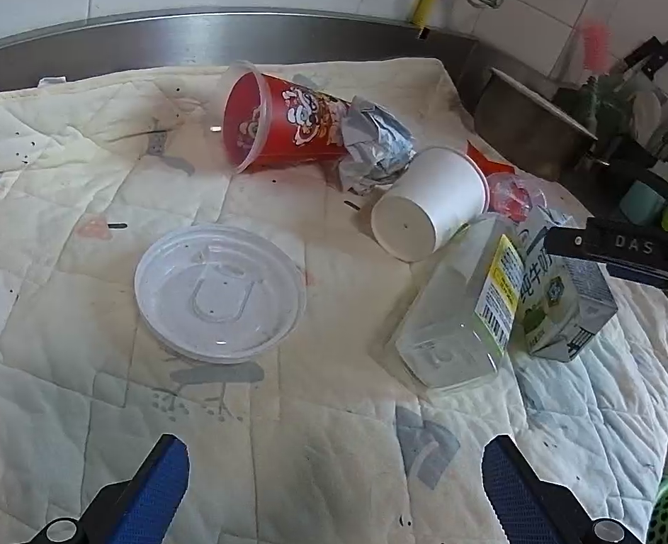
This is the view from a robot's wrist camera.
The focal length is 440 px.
depth check: the point at (365,101) beyond the point at (380,48)?
No
camera to the point at (99,189) distance pls
Answer in a sentence.
The photo places the point at (99,189) at a depth of 28.7cm.
The point at (41,433) or the point at (362,239): which one is nearer the camera? Answer in a sentence.
Of the point at (41,433) and the point at (362,239), the lower depth value goes to the point at (41,433).
Seen from the camera, which is farther off, the point at (493,386) or the point at (279,438)? Answer in a sentence.
Comparing how far the point at (493,386) and the point at (279,438) are from the camera, the farther is the point at (493,386).
Measure the straight-line distance from the point at (380,48) to the point at (493,386). Answer in a sentence.
Measured in 3D, the distance from the point at (380,48) to the point at (493,386) is 44.8cm.
So how far is the point at (365,101) from the point at (99,189)? Answer in a sentence.
Between the point at (365,101) and the point at (99,189), the distance is 21.0cm.
